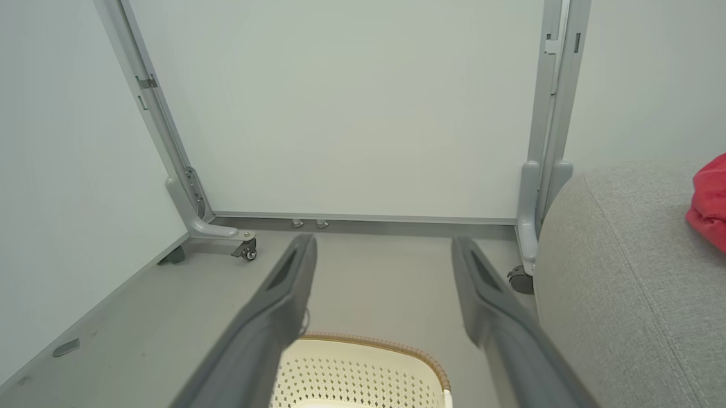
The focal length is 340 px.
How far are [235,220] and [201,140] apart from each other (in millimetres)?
283

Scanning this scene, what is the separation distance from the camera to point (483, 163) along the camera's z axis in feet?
2.682

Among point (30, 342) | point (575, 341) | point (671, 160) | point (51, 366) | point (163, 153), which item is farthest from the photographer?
point (163, 153)

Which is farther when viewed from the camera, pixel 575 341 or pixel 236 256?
pixel 236 256

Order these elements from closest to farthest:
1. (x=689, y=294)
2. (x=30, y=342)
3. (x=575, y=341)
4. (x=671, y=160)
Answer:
(x=689, y=294)
(x=575, y=341)
(x=671, y=160)
(x=30, y=342)

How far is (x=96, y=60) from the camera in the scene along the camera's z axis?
759mm

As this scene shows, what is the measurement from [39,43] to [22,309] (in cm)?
51.0

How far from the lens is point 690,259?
290 mm

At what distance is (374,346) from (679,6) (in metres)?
0.788

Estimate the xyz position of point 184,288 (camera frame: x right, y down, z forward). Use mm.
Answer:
(-485, 231, 921)

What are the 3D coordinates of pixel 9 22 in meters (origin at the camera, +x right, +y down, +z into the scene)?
(-0.637, -0.328, 0.604)

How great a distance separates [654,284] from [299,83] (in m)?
0.780

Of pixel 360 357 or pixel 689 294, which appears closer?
pixel 689 294

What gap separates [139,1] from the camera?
0.846 meters

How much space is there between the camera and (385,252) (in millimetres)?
934

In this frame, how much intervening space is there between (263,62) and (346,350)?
689 millimetres

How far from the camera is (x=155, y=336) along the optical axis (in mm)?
777

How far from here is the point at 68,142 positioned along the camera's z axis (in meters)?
0.706

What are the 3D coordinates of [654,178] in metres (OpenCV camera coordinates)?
(0.367, -0.032, 0.417)

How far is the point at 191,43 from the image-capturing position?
0.866 metres

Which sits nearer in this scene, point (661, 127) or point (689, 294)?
point (689, 294)

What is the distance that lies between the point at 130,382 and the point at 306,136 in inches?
26.36

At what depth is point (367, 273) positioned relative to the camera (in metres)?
0.865
